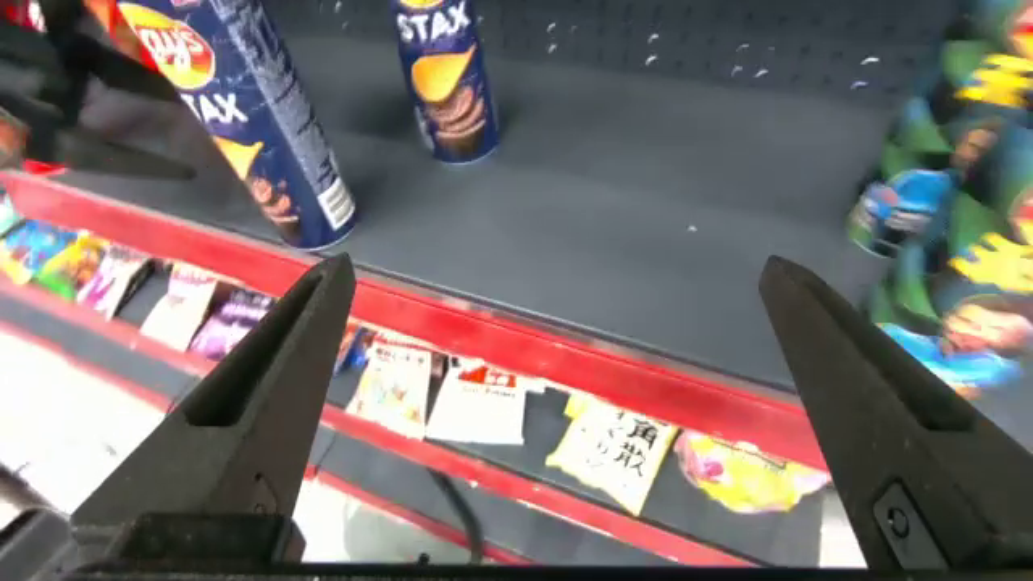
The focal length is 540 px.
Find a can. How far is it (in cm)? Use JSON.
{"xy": [210, 39], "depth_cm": 28.1}
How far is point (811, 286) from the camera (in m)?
0.11
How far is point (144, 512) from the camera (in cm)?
6.4
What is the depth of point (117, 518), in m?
0.06
